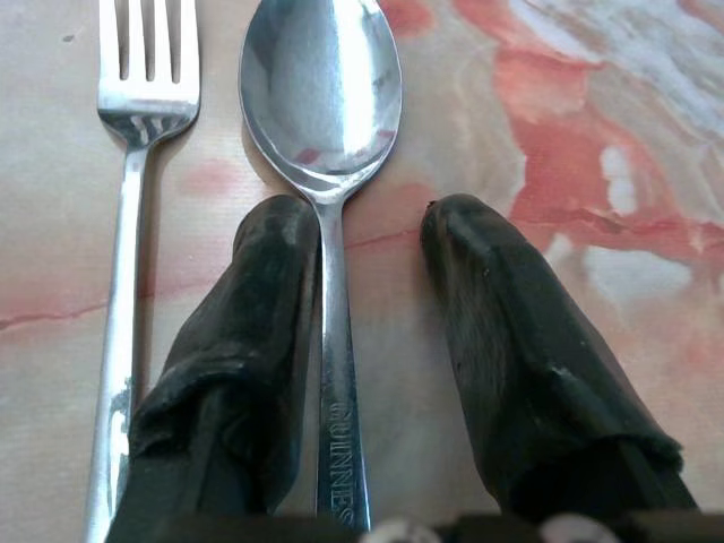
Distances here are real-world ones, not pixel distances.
[INFO] distance from the point at (52, 498) to the point at (563, 82): 17 centimetres
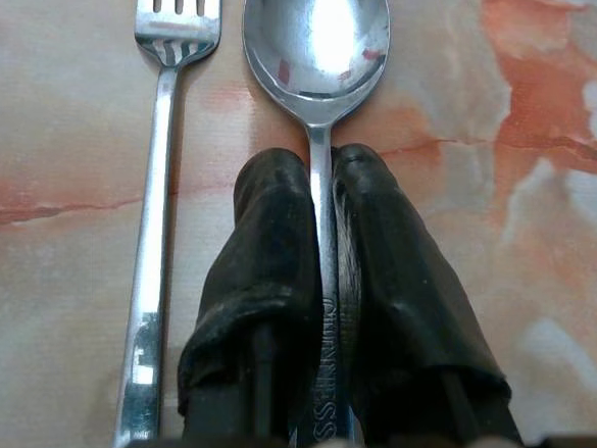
[INFO] distance from the point at (497, 197) to the point at (106, 168): 10 centimetres
